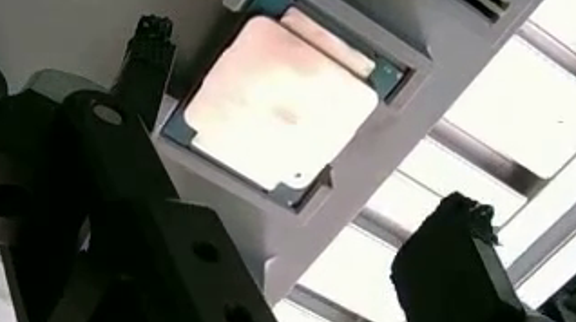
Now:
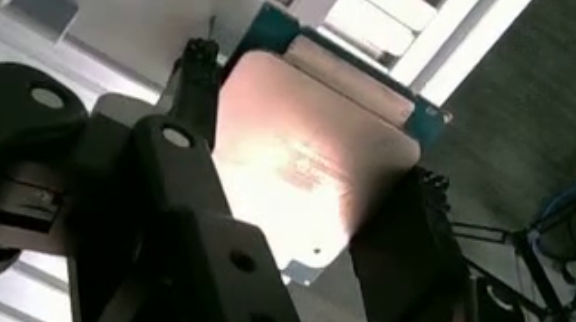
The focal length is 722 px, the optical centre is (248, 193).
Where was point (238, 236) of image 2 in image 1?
on the gripper
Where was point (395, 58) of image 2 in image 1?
hidden
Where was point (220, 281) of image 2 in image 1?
on the gripper
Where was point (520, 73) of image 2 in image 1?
hidden
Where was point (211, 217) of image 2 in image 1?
on the gripper
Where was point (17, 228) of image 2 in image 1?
on the gripper
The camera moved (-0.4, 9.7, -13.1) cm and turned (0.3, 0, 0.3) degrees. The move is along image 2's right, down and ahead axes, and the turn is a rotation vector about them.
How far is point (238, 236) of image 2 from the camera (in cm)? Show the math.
In image 1: it moves with the camera, so can't triangulate
Estimated depth ≈ 9.0 cm
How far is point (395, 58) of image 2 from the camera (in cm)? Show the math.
In image 1: hidden, so can't triangulate
Estimated depth ≈ 38.8 cm
